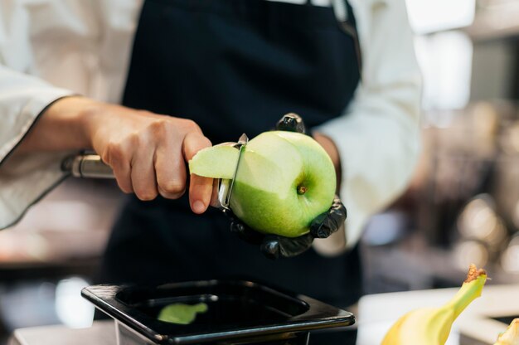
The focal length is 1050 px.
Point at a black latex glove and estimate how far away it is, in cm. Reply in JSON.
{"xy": [292, 243], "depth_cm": 79.6}
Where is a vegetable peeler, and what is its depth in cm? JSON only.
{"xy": [104, 171], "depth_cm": 86.1}
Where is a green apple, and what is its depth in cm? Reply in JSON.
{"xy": [274, 181], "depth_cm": 76.6}
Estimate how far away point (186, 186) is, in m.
0.79
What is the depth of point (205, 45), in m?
1.10
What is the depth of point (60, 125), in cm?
93.8
